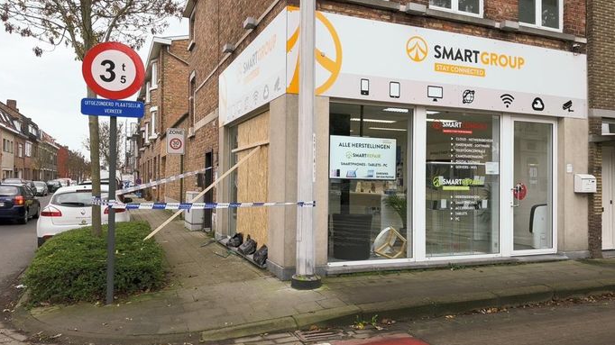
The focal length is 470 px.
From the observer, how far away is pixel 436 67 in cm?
783

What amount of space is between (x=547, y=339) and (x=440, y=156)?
12.5 feet

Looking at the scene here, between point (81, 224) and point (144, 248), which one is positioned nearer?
point (144, 248)

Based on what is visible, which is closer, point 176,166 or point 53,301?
point 53,301

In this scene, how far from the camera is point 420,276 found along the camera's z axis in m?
7.17

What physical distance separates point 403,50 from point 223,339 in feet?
17.1

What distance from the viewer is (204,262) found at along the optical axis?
8526 mm

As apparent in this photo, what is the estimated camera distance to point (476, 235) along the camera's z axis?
28.0 ft

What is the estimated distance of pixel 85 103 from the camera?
223 inches

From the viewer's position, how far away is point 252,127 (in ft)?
30.1

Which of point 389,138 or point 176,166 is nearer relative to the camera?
point 389,138

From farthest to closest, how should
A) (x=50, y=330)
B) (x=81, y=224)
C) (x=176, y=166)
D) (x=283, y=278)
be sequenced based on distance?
1. (x=176, y=166)
2. (x=81, y=224)
3. (x=283, y=278)
4. (x=50, y=330)

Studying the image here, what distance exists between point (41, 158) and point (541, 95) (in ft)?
245

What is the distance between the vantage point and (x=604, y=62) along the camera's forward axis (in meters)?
9.07

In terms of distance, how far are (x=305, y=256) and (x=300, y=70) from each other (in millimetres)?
2554

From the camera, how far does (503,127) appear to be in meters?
8.47

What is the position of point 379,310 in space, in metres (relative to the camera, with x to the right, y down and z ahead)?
(0.83, 1.60, 5.45)

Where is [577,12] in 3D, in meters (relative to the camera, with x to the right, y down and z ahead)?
(5.17, -3.07, 9.03)

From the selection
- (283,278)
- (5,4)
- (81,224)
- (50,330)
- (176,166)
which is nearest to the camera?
(50,330)

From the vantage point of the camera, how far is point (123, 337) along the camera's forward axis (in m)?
4.76

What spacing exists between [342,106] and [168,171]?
17.1m

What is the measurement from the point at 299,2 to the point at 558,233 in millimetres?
6385

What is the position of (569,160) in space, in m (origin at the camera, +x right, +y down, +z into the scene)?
(4.94, -0.22, 8.89)
